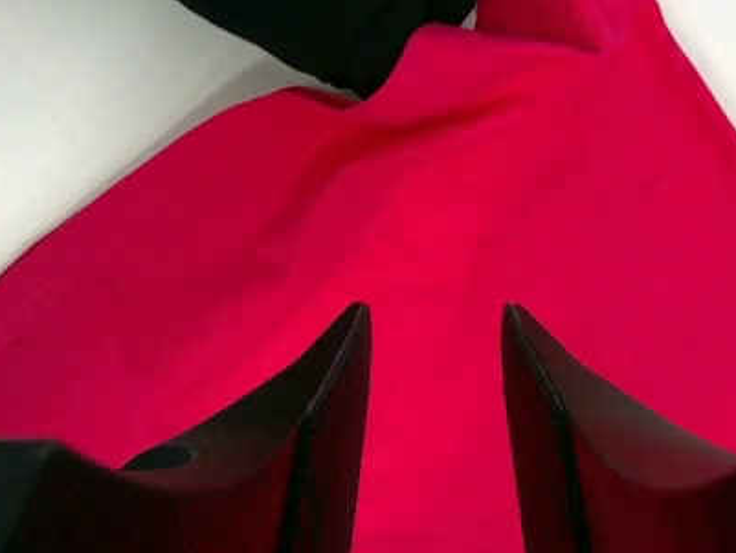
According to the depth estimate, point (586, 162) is 35.0 centimeters from the camera.
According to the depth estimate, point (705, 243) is 36.5 centimeters from the camera.
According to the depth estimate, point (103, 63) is 32.1 centimeters from the camera.
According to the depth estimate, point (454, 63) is 29.5 centimeters from the camera.
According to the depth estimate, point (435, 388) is 36.4 centimeters from the camera.
